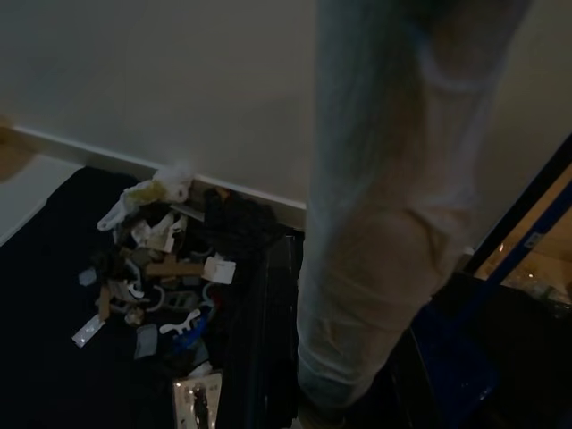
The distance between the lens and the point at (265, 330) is 65 mm.
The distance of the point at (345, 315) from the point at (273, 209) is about 986 mm.
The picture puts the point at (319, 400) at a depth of 66 mm.
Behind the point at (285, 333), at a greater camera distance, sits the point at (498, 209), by 768 mm.
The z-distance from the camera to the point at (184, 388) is 739 mm.
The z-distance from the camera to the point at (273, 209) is 1042 mm.
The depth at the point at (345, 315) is 58 mm.
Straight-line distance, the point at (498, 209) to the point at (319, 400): 905 mm.
